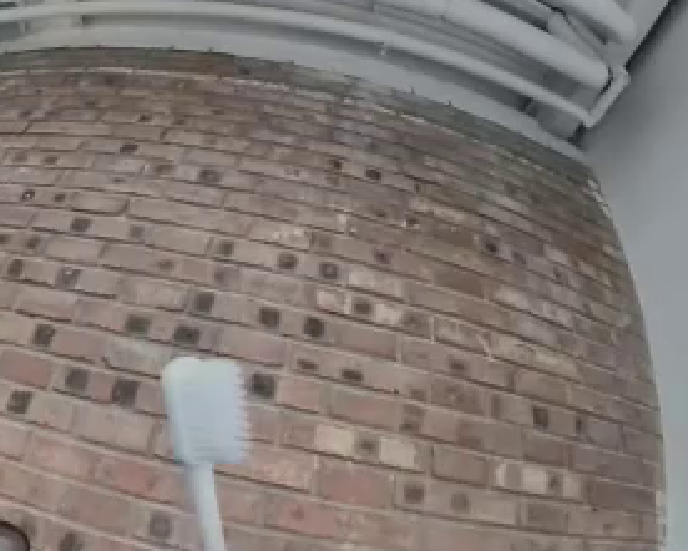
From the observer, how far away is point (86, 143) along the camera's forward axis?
0.741m

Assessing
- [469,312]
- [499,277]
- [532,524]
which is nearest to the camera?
[532,524]

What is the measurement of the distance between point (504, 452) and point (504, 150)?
87.6 cm

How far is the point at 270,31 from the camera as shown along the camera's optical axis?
3.859 ft

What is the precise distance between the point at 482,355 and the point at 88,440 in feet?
2.240

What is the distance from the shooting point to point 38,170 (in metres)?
0.663

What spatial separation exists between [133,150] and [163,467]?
0.675 metres

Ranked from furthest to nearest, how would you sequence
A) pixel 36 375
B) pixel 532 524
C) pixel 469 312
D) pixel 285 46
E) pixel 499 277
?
pixel 285 46, pixel 499 277, pixel 469 312, pixel 532 524, pixel 36 375

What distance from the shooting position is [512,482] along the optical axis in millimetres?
588

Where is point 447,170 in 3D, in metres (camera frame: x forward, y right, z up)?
(0.998, 0.258, 0.261)

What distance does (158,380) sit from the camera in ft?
1.623

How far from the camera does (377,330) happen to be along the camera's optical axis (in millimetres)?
661

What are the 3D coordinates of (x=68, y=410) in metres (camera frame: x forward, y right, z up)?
(0.423, -0.393, -0.181)

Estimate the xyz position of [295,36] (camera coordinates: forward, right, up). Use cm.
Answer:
(118.4, -11.2, 76.6)

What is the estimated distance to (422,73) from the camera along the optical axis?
4.315 feet

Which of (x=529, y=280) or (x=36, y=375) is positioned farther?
(x=529, y=280)

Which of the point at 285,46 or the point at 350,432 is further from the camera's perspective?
the point at 285,46

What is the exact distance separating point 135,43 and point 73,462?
1.237 meters

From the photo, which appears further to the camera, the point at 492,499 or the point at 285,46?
the point at 285,46

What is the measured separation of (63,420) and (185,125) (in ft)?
2.319

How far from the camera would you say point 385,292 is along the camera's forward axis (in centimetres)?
71.2

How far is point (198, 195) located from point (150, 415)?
44.4 centimetres

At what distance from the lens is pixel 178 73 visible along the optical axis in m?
0.977
